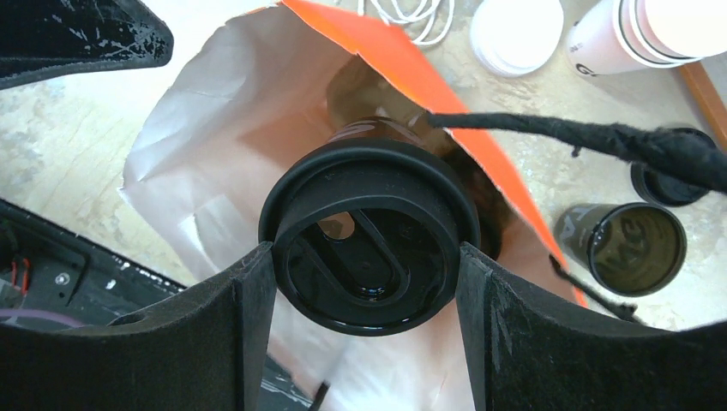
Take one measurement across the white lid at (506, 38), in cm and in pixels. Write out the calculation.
Actual span ~ 9.1 cm
Edges: (470, 38), (560, 38)
Apparent span = 560 - 470 = 90 px
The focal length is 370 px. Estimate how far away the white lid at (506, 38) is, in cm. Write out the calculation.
Distance = focal length * actual span / apparent span = 370 * 9.1 / 90 = 37.4 cm
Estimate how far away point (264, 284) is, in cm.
12.5
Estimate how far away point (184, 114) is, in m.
0.151
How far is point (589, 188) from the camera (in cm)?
43.0
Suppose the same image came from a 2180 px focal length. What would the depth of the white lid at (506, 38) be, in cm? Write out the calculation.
Distance = focal length * actual span / apparent span = 2180 * 9.1 / 90 = 220.4 cm
